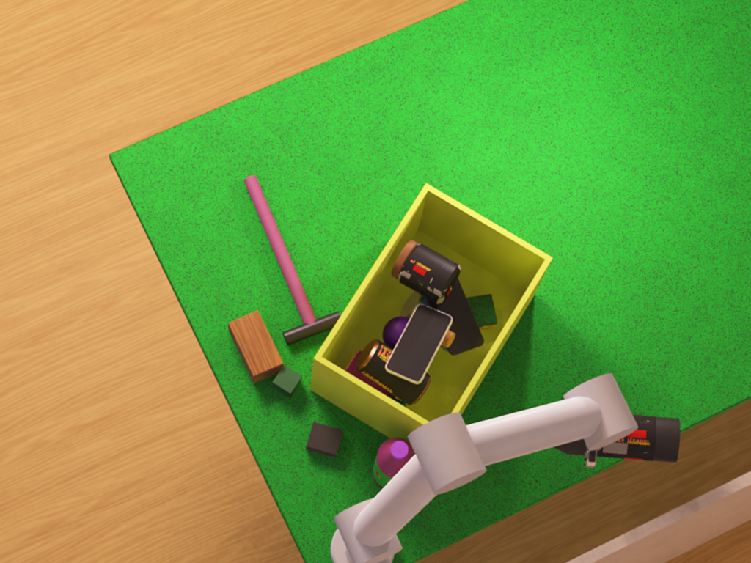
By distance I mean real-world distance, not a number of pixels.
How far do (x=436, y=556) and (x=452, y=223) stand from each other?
1134 millimetres

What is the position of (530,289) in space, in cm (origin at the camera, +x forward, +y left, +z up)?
(336.6, -27.2, -1.5)

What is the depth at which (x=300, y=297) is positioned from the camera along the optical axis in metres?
3.539

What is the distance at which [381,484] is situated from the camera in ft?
11.298

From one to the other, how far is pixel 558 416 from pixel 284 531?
1.539 m

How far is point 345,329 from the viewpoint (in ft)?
11.196

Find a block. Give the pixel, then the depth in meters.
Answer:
(324,439), 3.459 meters

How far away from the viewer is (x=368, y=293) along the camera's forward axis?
3442 millimetres

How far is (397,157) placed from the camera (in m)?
3.660

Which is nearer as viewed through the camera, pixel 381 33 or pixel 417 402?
pixel 417 402

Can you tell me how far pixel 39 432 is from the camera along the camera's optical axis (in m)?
4.385

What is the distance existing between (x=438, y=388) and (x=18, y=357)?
1305 millimetres

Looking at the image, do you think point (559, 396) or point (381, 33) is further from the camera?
point (381, 33)

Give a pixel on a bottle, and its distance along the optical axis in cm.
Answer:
(391,460), 331.6 cm

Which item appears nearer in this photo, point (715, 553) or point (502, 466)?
point (502, 466)

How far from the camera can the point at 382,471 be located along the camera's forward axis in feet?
11.004

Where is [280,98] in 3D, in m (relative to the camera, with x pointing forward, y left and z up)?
(3.681, 0.182, 0.351)

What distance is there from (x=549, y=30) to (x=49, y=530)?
1.604 meters

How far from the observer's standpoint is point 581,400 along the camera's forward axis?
2.982 meters
